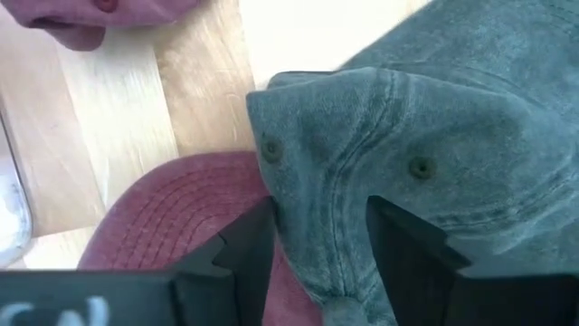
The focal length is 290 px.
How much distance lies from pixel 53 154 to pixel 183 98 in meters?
0.074

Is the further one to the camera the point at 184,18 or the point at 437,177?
the point at 184,18

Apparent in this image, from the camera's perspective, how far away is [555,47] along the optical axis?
13.9 centimetres

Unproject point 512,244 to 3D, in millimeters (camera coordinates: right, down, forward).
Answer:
(92, 34, 118)

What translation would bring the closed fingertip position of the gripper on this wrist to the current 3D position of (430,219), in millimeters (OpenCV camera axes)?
(45, 4, 5)

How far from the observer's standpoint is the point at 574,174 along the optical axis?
11.4cm

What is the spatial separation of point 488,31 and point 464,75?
0.027 m

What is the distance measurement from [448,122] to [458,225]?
0.138 ft

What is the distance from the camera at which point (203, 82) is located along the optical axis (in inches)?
6.18

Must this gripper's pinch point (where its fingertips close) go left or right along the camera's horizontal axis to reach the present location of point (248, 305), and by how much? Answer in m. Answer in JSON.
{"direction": "left", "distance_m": 0.021}

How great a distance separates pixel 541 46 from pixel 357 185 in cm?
11.9

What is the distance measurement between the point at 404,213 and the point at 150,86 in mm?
138

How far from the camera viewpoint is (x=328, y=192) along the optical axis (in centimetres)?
10.7

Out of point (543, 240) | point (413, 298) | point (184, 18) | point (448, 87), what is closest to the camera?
point (413, 298)

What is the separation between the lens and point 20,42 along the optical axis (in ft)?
0.469

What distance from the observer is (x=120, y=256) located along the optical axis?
12.3cm

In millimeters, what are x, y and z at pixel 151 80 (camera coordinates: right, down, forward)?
(-72, -43, 153)

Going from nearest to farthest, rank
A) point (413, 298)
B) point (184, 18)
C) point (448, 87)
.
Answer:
point (413, 298) < point (448, 87) < point (184, 18)

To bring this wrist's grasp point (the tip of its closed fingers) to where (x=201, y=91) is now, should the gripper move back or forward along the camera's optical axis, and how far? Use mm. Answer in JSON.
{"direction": "forward", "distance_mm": 48}

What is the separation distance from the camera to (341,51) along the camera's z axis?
163 millimetres

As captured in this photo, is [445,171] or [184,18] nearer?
[445,171]

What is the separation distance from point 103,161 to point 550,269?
219 mm

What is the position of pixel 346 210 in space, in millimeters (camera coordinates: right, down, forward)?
(21, 18, 108)

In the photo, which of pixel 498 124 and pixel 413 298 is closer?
pixel 413 298

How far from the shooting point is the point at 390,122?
9.8 cm

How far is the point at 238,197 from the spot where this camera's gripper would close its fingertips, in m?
0.039

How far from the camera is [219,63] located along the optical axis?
0.156 metres
